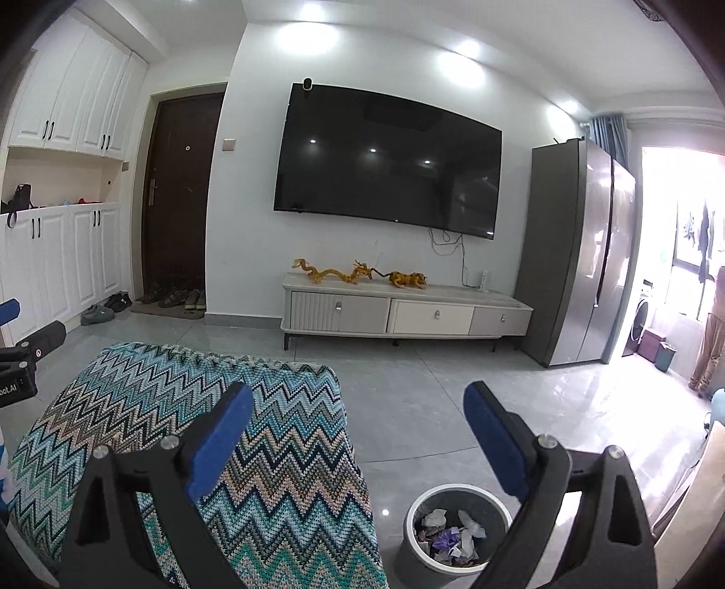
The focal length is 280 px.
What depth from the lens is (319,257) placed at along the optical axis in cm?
175.7

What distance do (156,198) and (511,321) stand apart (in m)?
3.235

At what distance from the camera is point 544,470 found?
5.8cm

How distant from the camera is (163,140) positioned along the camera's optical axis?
1.785 m

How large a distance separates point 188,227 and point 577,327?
330.8cm

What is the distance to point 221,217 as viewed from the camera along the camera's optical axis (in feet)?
5.230

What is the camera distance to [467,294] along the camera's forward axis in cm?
189.3

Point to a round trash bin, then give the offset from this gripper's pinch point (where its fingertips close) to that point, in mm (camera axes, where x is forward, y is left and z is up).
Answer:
[455, 529], offset (320, -218, -470)

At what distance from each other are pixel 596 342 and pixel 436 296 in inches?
62.13

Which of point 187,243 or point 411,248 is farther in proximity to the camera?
point 187,243

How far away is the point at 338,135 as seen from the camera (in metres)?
1.481

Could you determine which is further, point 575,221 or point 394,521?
point 575,221

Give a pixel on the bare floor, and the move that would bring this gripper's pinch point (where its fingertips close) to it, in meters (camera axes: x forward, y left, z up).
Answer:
(422, 408), offset (1.099, -0.296, -0.448)

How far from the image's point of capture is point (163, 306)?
1932 millimetres

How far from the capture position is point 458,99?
5.069 feet

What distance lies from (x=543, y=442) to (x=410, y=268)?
187.0 centimetres

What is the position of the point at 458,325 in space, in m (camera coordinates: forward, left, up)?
(1.780, -0.665, -0.136)

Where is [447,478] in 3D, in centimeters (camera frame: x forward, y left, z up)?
(81.6, -31.3, -61.5)
